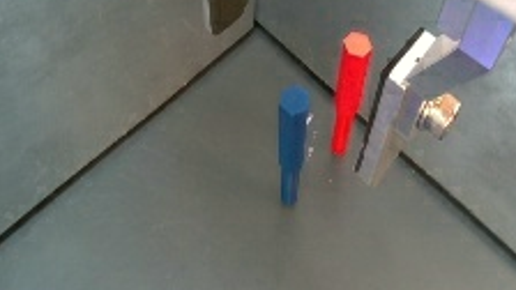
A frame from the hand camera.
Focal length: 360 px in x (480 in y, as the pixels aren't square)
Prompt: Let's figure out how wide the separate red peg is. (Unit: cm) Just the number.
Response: 2.5

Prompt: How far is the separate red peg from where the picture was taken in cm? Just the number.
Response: 30.1

